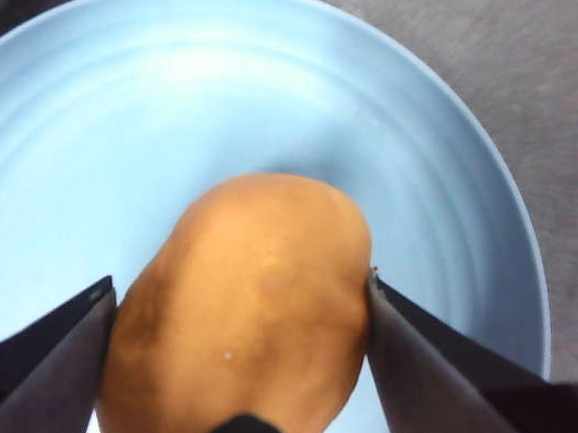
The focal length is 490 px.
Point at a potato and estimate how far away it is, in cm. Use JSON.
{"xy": [242, 319], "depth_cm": 9.7}
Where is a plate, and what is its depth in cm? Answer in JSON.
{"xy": [50, 166], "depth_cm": 16.7}
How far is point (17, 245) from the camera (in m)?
0.164
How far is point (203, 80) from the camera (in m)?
0.171
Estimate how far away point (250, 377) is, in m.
0.093
